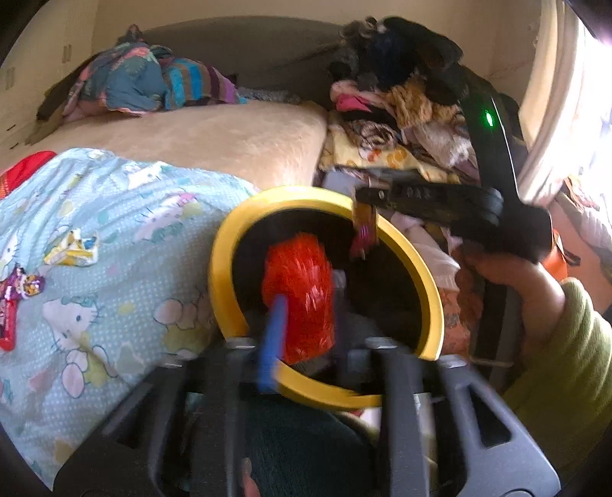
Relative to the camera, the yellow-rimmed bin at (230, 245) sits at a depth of 8.0 inches.
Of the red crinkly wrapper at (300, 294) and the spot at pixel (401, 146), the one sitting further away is the spot at pixel (401, 146).
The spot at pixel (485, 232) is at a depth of 4.2 inches.
